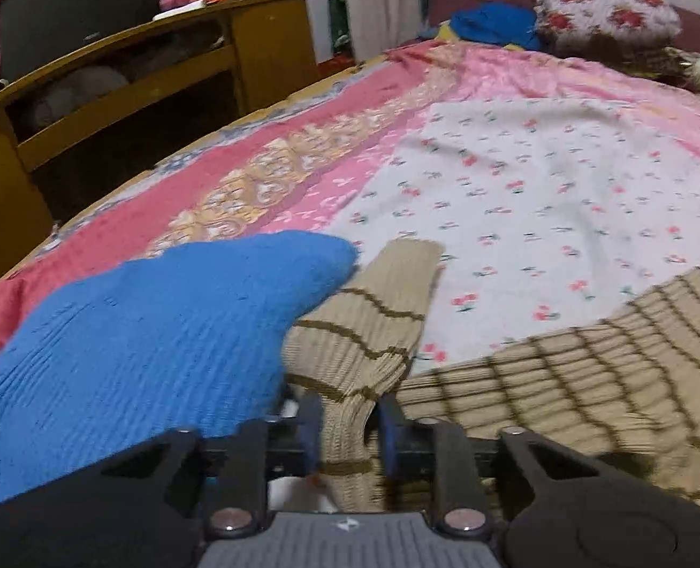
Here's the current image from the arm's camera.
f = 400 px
A straight line from the point at [61, 203] to the folded blue knit garment @ [141, 354] would be 80.9 centimetres long.
Comparing the point at [463, 327] with the point at [663, 486], the object at greater depth is the point at [463, 327].
Judging by eye, the folded blue knit garment @ [141, 354] is 16.0 centimetres from the camera.
The point at [517, 353] appears at a camera distance of 16.7 centimetres.
Between the point at [549, 432] and the point at [61, 203], the lens is nearest to the point at [549, 432].
From where the picture was taken, the point at [518, 261] is about 23.8 centimetres away.
The point at [479, 376] lies at roughly 16.4 centimetres from the camera.
